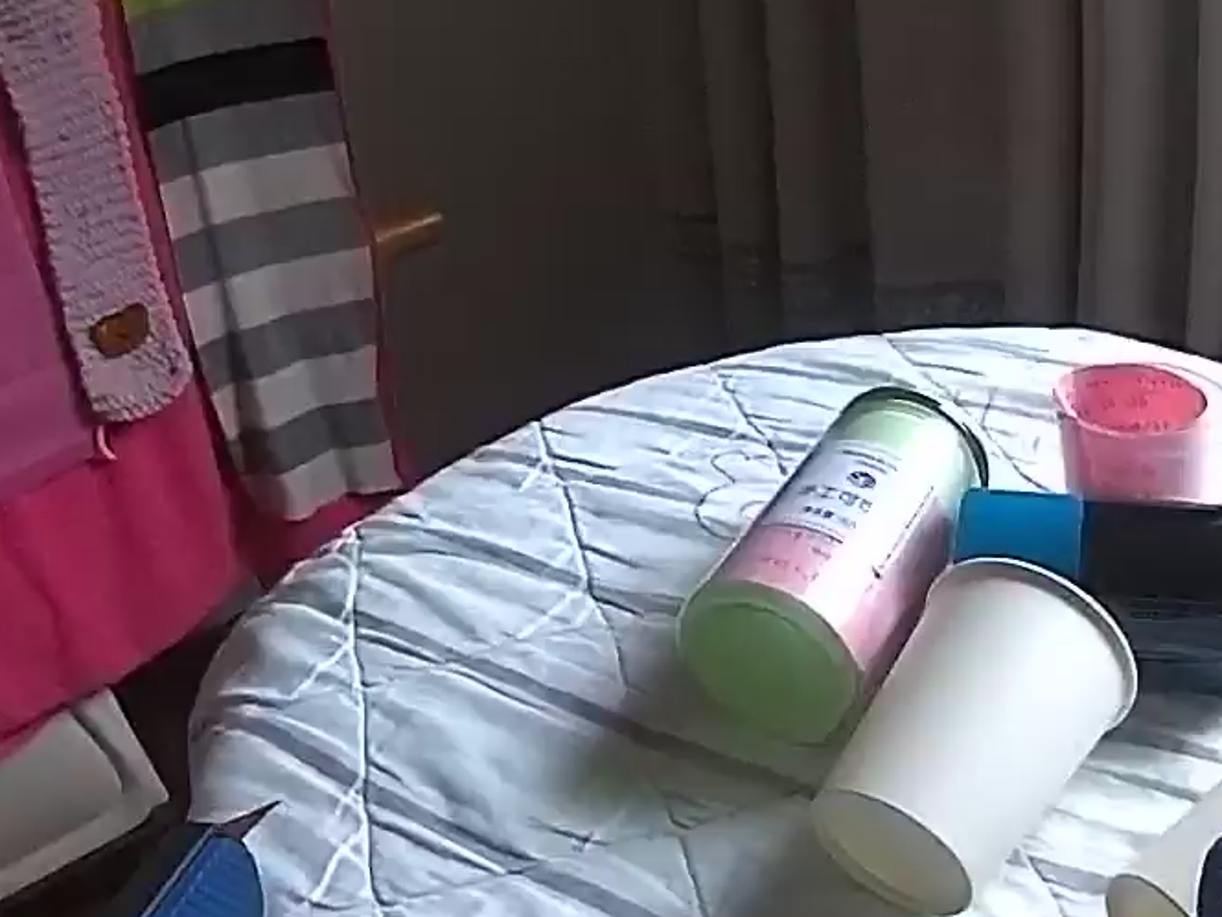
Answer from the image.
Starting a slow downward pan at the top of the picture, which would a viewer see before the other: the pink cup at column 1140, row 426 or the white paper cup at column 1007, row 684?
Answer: the pink cup
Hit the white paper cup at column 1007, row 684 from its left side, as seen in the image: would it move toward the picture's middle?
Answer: no
